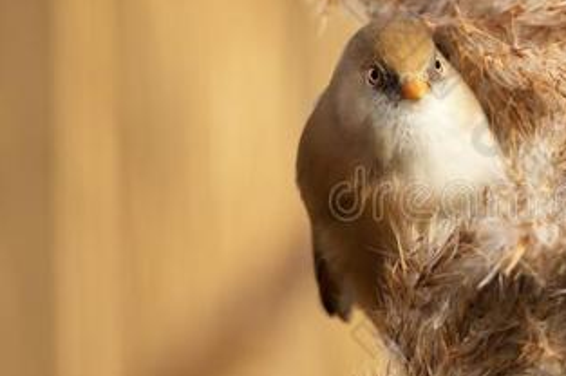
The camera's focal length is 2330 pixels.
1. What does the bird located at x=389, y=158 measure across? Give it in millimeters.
Around 49 millimeters, I'd say.
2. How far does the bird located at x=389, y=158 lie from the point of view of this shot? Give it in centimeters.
55.7 centimeters, roughly.
